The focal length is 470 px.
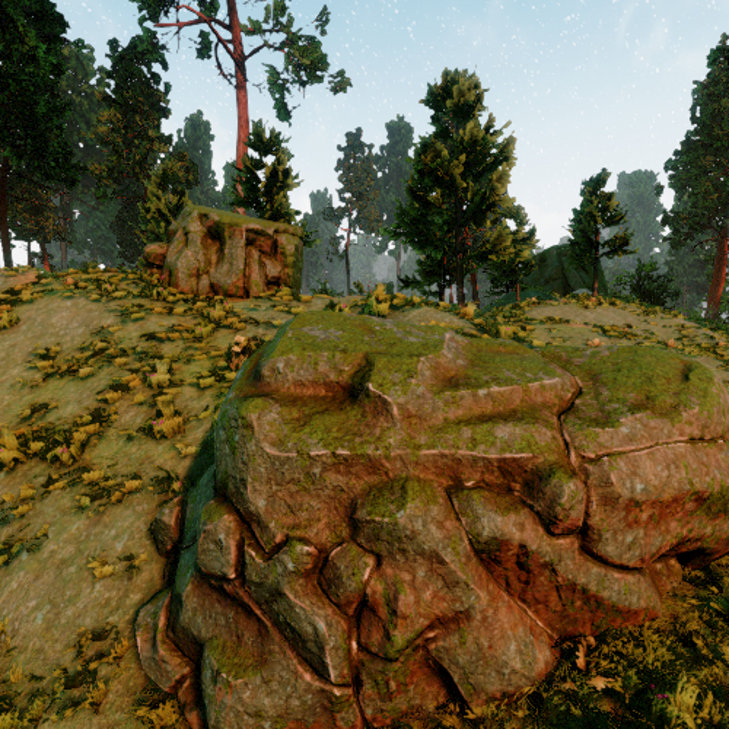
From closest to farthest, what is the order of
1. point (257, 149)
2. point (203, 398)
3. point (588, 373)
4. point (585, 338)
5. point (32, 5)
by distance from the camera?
point (588, 373), point (203, 398), point (585, 338), point (257, 149), point (32, 5)

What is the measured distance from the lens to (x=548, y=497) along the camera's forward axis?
3659 millimetres

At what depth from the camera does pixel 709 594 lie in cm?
448

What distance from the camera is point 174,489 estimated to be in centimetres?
651

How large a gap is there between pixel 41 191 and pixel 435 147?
67046mm

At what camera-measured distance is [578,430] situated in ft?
13.1

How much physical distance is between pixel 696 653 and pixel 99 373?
9.81 meters

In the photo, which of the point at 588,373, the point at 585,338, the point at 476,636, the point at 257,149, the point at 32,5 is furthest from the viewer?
the point at 32,5

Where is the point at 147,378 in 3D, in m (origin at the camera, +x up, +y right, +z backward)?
(-0.28, -3.99, -8.56)

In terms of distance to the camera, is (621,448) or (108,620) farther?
(108,620)

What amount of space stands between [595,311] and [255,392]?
61.3 feet

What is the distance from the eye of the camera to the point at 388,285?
76.0m

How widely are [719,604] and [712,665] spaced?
0.85 meters

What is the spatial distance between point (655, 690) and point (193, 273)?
13399 mm

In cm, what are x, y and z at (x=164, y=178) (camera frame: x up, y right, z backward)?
(1629, -1778, -4236)

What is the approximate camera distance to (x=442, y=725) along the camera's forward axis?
3.72m

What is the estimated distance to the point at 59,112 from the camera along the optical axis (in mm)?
32676

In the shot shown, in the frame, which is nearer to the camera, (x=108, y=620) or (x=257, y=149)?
(x=108, y=620)

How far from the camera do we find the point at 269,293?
44.0 feet

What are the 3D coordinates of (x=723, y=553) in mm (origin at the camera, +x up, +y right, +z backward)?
(-1939, 3666, -4676)

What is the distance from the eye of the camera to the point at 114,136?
1860 inches

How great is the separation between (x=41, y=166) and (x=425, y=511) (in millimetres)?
42437

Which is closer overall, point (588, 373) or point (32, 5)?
point (588, 373)
